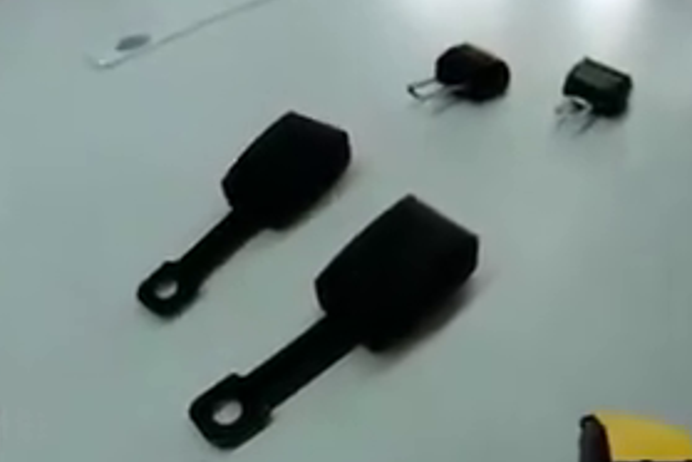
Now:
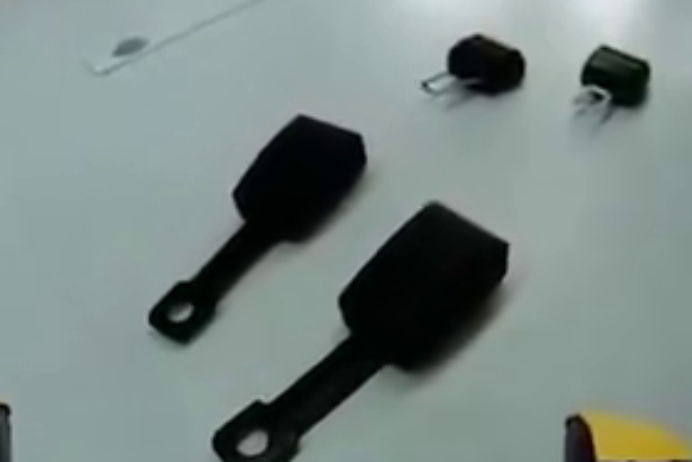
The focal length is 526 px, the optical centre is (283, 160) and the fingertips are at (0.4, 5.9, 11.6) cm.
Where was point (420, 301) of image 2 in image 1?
[392, 288]
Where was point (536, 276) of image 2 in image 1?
[508, 273]
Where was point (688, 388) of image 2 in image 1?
[653, 383]
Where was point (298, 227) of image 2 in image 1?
[283, 216]
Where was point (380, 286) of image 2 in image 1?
[355, 272]
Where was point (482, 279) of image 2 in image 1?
[453, 270]
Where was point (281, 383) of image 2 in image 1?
[257, 358]
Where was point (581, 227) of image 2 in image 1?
[554, 228]
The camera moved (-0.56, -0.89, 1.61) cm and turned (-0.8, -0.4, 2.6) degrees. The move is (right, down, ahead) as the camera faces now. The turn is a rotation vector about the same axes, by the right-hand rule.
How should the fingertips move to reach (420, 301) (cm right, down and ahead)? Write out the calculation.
Match in image 1: (392, 288)
Lens distortion: too large to triangulate
Estimated depth: about 22.0 cm
Right of the camera: about 6.0 cm
Down from the camera: about 6.2 cm
From the fingertips = (right, down, depth) - fingertips = (6.0, 6.2, 22.0) - (0.4, 5.9, 11.6) = (5.6, 0.3, 10.4) cm
Between the fingers? no
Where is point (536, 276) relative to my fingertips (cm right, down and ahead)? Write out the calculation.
Match in image 1: (508, 273)
Lens distortion: too large to triangulate
Estimated depth: about 24.9 cm
Right of the camera: about 13.3 cm
Down from the camera: about 6.1 cm
From the fingertips = (right, down, depth) - fingertips = (13.3, 6.1, 24.9) - (0.4, 5.9, 11.6) = (12.9, 0.2, 13.3) cm
Between the fingers? no
